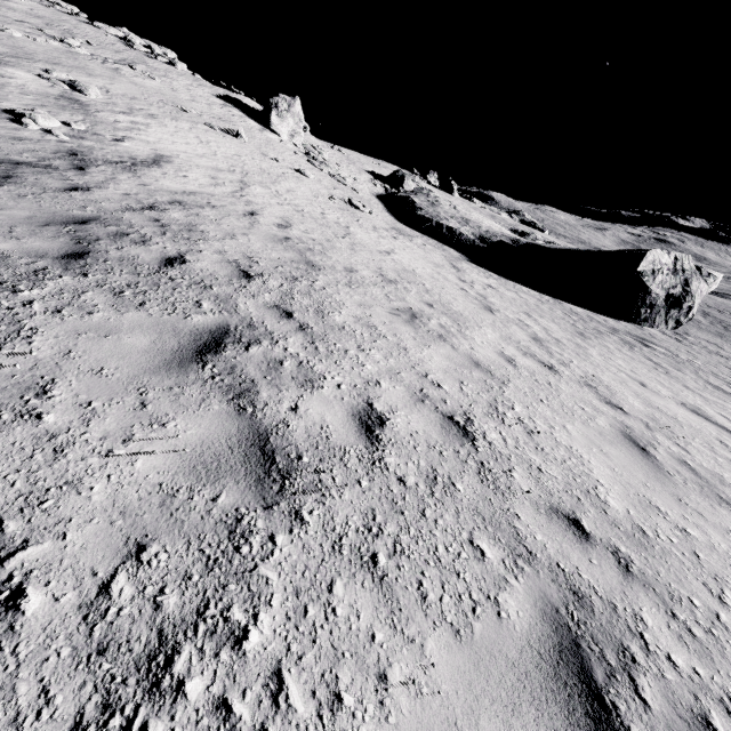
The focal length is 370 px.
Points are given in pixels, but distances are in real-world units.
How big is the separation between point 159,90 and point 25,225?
24313 mm

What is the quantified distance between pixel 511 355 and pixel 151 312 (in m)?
5.98

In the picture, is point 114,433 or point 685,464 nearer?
point 114,433

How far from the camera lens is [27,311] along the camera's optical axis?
11.7ft

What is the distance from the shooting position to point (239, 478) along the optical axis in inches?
104

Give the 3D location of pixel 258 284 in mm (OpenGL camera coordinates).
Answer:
(-1681, 1268, -5754)

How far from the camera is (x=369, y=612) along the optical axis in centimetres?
213

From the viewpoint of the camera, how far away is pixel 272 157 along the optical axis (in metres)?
22.6

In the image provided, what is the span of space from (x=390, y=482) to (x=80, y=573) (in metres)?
2.04

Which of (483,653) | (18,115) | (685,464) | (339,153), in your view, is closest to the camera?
(483,653)

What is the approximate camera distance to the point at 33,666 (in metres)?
1.56

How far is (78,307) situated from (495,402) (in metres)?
5.01

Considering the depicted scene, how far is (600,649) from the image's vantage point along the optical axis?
2.35m

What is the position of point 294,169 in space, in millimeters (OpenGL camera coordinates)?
(-4416, 12117, -22609)

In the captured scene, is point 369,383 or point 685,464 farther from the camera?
point 685,464

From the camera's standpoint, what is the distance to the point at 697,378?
12625 millimetres

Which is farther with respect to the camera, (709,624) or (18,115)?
(18,115)

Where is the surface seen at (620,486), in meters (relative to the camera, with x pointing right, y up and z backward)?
(2.85, -1.35, -4.09)

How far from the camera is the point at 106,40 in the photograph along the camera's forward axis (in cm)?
2694

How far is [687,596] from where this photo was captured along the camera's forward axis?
2910 mm

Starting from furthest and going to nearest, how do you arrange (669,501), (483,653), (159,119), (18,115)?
1. (159,119)
2. (18,115)
3. (669,501)
4. (483,653)

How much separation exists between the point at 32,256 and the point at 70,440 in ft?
11.2

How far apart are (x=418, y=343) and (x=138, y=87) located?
26.0 metres
